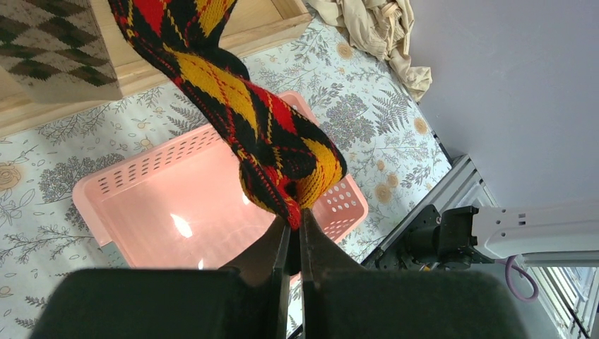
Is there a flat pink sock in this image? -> No
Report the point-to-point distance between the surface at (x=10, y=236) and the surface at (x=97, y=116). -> 0.158 m
